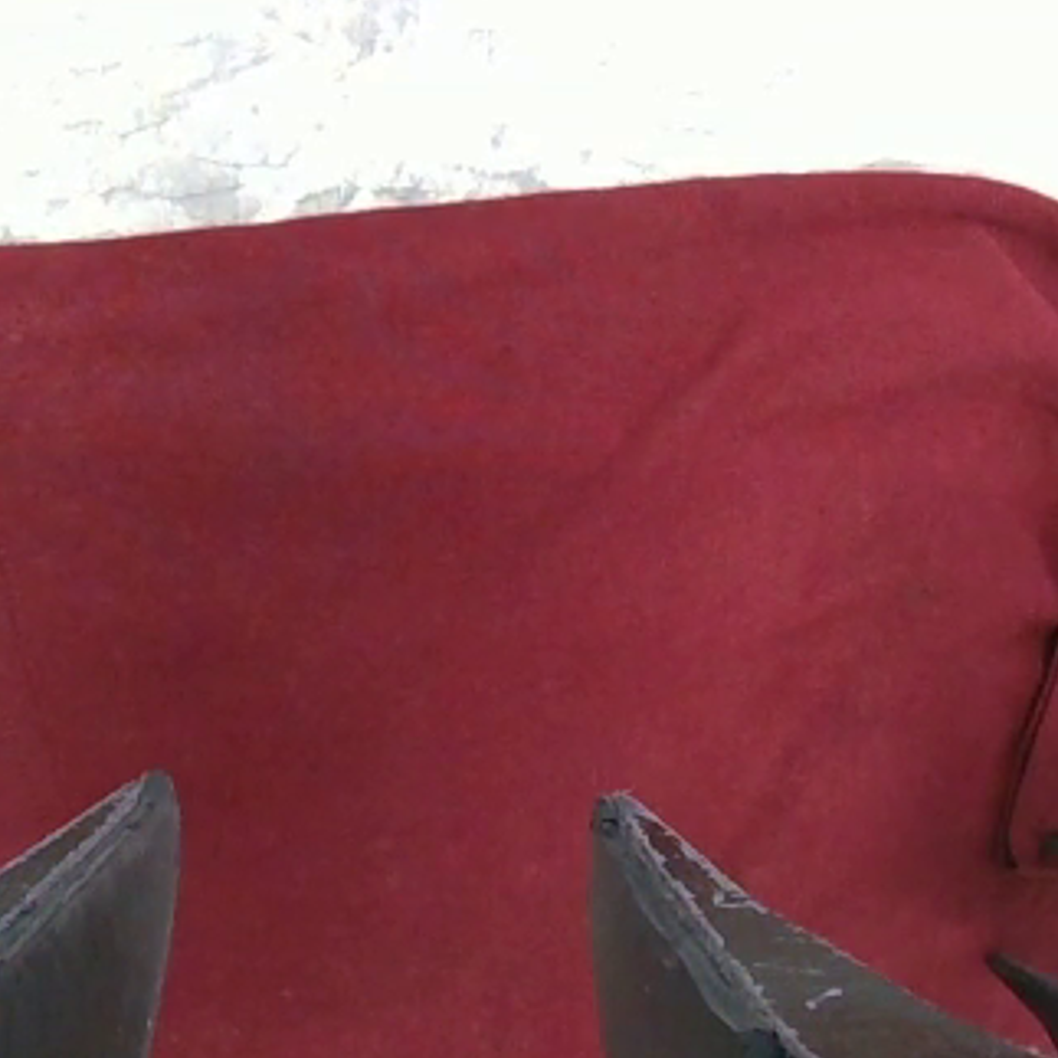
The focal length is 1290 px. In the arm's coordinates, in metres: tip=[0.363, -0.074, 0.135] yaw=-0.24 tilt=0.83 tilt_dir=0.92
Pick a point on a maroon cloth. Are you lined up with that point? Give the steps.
Maroon cloth: at (846, 519)
Spot straight below the gripper: (166, 676)
Gap right in the image ≈ 0.168 m
Gap up in the image ≈ 0.031 m
Image right, in the arm's axes = (cos(yaw), sin(yaw)) = (cos(-0.24), sin(-0.24)) = (0.971, -0.238)
Image up, in the arm's axes = (-sin(yaw), cos(yaw)) = (0.238, 0.971)
Move = gap right × image right + gap up × image up = 0.168 × (0.971, -0.238) + 0.031 × (0.238, 0.971) = (0.171, -0.010) m
New position = tip + move = (0.363, -0.074) + (0.171, -0.010) = (0.534, -0.084) m
Distance to move = √(0.171² + (-0.010)²) = 0.171 m
Lined up (within 0.02 m)? 0.171 ≥ 0.02, so no
